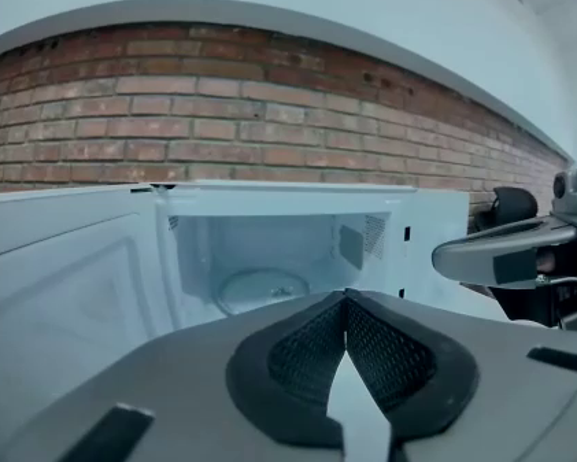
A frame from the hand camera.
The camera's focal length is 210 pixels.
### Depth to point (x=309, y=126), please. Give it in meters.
0.537

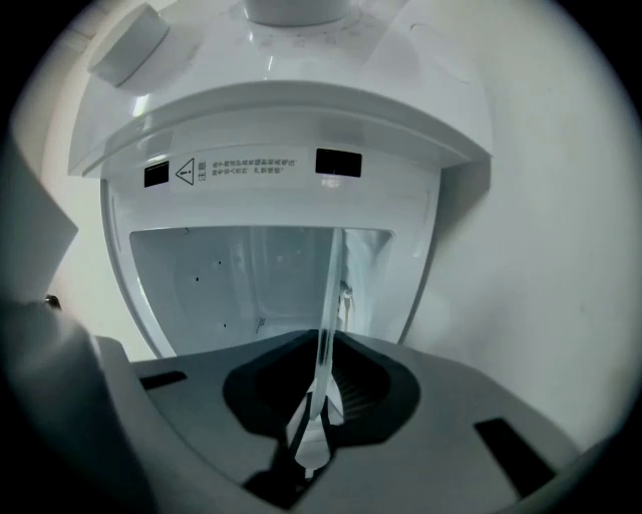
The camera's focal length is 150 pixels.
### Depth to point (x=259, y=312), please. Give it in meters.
0.359

